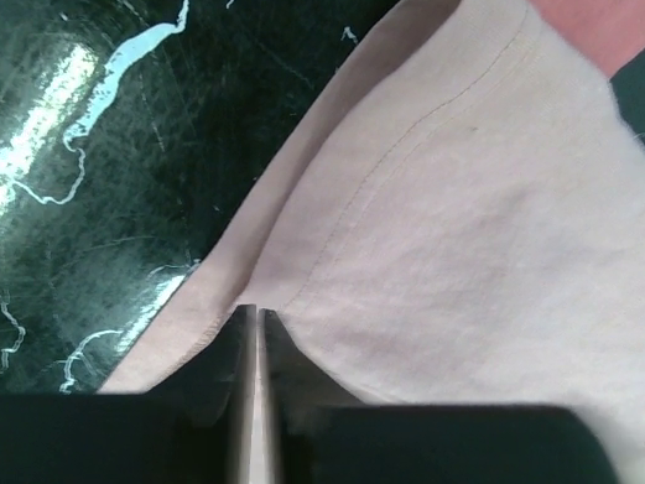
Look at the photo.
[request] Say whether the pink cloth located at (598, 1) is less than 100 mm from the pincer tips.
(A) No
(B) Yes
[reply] A
